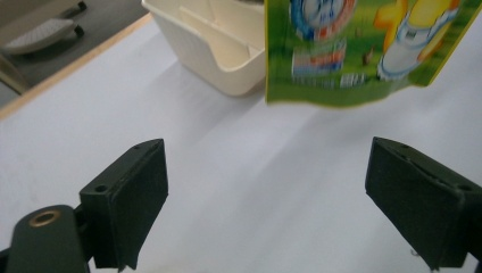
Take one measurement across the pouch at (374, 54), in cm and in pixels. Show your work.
Actual size ≈ 13.5 cm
Opposite edges: (267, 54), (450, 54)
Size in the image = 450 - 267 = 183 px
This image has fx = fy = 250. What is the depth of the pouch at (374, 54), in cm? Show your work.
Distance = focal length * actual size / size in the image = 250 * 13.5 / 183 = 18.4 cm
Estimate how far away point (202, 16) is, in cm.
33.7
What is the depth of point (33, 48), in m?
1.437
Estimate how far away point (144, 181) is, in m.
0.079
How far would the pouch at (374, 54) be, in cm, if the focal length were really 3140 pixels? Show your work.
Distance = focal length * actual size / size in the image = 3140 * 13.5 / 183 = 231.6 cm
